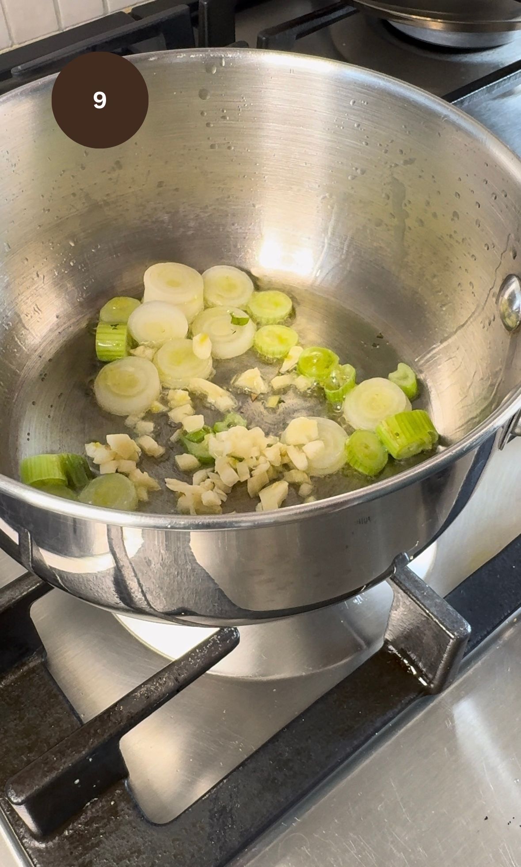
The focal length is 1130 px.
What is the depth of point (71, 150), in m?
0.441
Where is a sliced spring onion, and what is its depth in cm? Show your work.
Pixel: (374, 403)
Edge pixels: (343, 413), (402, 392)
Size in pixels = sqrt((402 - 343)**2 + (413 - 392)**2) = 63 px
Real size ~ 2.4 cm
Distance from the camera = focal length * real size / size in pixels = 1130 * 2.4 / 63 = 43.0 cm
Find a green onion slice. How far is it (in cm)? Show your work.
Pixel: (407, 433)
Edge pixels: (378, 437), (437, 431)
Size in pixels = sqrt((437 - 378)**2 + (437 - 431)**2) = 59 px
Real size ~ 2.2 cm
Distance from the camera = focal length * real size / size in pixels = 1130 * 2.2 / 59 = 42.1 cm
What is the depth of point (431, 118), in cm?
41.5
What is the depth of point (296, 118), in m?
0.450
